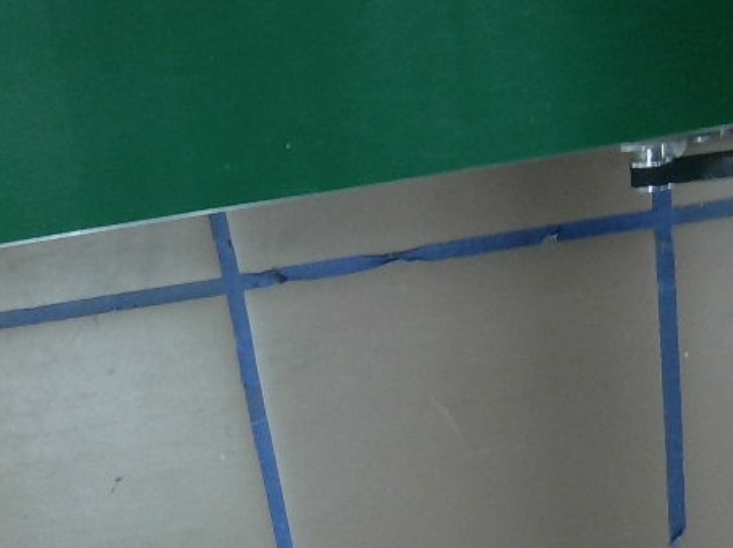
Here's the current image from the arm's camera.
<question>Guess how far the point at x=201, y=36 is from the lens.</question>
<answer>About 0.328 metres.</answer>
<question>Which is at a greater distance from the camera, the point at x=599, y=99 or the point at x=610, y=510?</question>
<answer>The point at x=610, y=510.</answer>
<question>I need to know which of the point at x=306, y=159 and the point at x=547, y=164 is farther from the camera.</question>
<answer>The point at x=547, y=164.</answer>
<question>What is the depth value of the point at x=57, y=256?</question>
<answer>About 0.422 metres.</answer>
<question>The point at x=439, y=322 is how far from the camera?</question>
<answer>About 0.429 metres.</answer>
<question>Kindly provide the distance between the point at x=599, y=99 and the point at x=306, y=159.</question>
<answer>About 0.130 metres.</answer>
